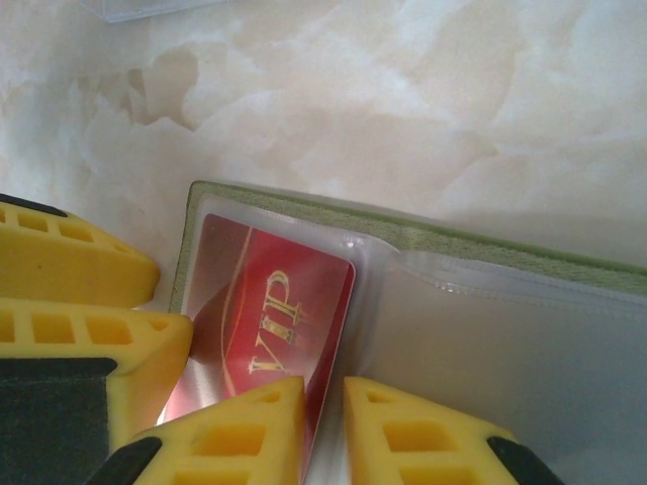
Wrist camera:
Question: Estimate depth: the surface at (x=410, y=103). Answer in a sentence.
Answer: From the viewpoint of this photo, the surface at (x=410, y=103) is 9.3 cm away.

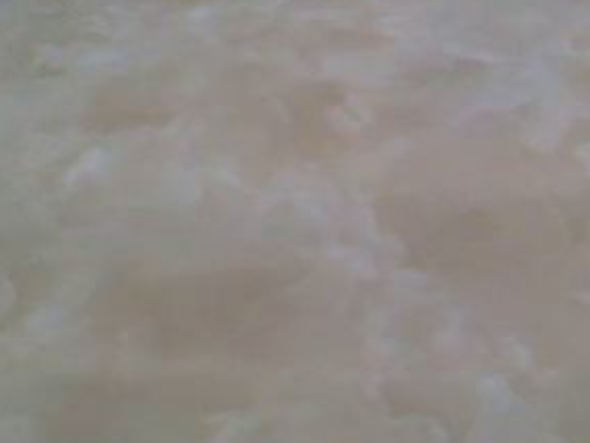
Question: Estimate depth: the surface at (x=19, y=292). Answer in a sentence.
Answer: From the viewpoint of this photo, the surface at (x=19, y=292) is 22.0 cm away.

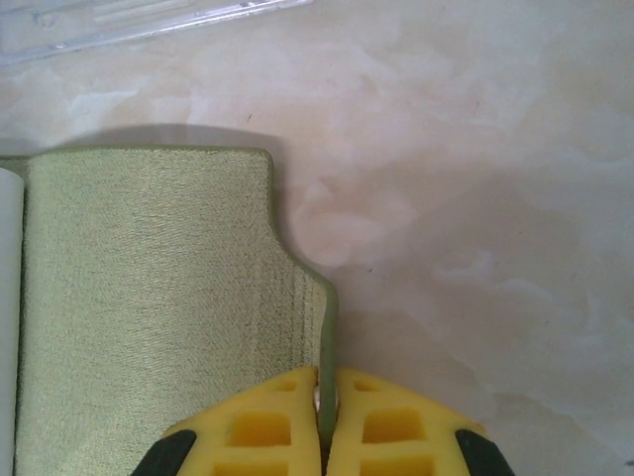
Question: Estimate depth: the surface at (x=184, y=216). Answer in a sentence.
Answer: From the viewpoint of this photo, the surface at (x=184, y=216) is 9.8 cm away.

